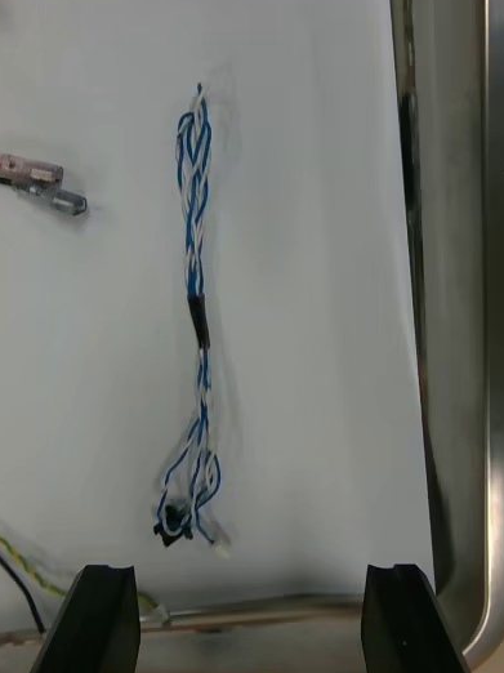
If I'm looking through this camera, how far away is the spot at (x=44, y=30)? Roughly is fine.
Close to 6 inches.
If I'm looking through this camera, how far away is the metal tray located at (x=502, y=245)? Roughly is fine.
Close to 5 inches.
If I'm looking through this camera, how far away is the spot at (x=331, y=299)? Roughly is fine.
Close to 6 inches.
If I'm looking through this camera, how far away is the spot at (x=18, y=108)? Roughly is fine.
Close to 6 inches.
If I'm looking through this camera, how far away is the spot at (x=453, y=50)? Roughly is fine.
Close to 5 inches.
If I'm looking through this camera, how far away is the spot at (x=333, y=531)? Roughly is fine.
Close to 7 inches.
